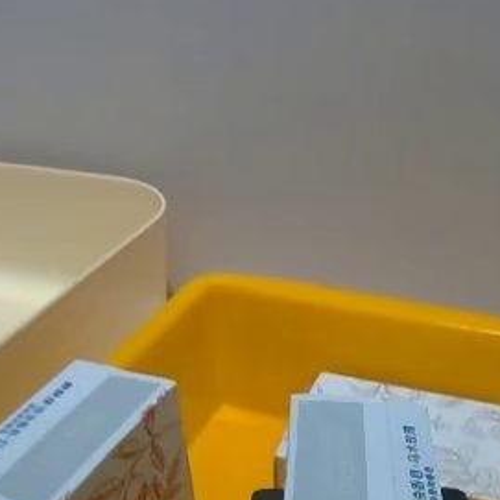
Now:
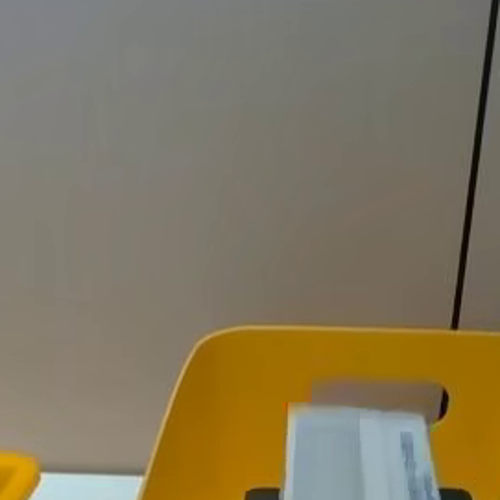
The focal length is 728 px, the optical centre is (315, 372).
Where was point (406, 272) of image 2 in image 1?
out of view
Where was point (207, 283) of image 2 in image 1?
out of view
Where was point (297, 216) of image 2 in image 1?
out of view
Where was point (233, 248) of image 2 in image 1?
out of view
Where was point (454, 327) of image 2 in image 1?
out of view
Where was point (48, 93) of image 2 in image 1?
out of view
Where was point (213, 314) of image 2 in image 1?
out of view
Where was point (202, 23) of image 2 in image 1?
out of view
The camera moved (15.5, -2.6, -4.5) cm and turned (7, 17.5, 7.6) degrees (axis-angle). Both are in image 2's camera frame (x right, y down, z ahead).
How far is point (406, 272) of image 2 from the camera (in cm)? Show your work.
Match in image 1: out of view, so can't triangulate
Depth by eye ≈ 41.1 cm
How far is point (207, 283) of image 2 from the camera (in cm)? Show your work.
Match in image 1: out of view, so can't triangulate
Depth by eye ≈ 41.2 cm
